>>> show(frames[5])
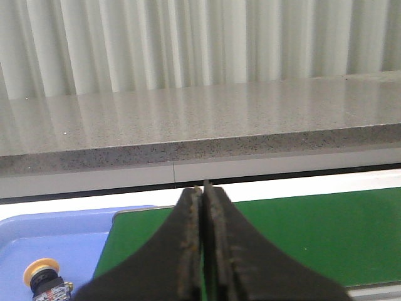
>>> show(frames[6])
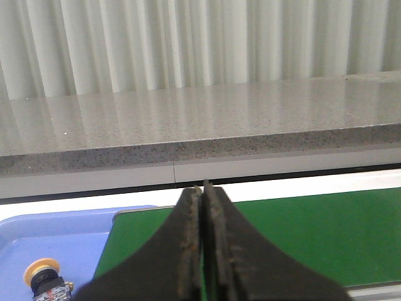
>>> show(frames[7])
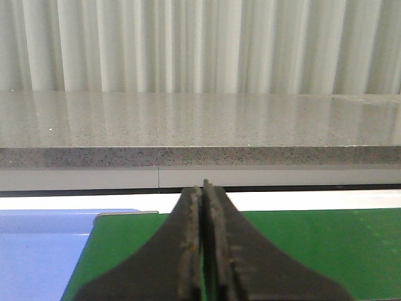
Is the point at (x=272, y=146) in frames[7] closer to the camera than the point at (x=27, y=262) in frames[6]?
no
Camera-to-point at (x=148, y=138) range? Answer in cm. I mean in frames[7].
60.7 centimetres
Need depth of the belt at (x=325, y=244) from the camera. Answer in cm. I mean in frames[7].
34.1 centimetres
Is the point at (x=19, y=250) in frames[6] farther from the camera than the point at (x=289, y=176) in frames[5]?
no
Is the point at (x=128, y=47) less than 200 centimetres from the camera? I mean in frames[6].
yes
